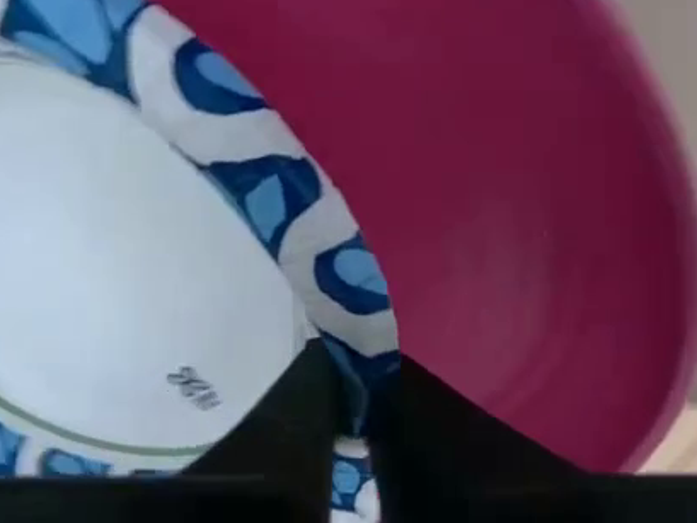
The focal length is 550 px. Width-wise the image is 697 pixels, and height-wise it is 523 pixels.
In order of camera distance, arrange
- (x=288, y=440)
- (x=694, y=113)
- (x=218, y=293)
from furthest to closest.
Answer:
1. (x=694, y=113)
2. (x=218, y=293)
3. (x=288, y=440)

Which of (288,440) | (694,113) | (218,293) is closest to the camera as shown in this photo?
(288,440)

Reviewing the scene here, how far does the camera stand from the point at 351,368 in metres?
0.087

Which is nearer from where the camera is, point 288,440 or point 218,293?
point 288,440

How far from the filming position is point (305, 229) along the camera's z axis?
0.076m

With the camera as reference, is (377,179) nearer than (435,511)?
No

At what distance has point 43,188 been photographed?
0.115 meters

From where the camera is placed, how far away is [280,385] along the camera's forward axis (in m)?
0.082

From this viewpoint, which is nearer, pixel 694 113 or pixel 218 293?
pixel 218 293

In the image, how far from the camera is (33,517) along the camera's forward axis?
0.106 ft

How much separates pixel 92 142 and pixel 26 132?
0.014 metres

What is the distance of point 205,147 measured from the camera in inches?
2.79

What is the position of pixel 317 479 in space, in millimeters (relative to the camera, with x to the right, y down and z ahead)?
(-4, 25, 63)

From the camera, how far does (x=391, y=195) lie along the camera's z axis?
153 millimetres

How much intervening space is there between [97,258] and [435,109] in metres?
0.089

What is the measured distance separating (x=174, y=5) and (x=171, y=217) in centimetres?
5.1

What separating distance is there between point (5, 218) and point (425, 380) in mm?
100

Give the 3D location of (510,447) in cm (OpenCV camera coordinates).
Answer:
(1.9, 2.2, 6.6)

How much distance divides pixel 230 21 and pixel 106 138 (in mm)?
44

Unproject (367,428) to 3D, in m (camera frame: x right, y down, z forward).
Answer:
(0.003, 0.028, 0.093)

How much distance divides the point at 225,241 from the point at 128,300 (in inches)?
1.23

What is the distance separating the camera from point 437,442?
2.67 inches

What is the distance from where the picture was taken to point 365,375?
0.087 meters
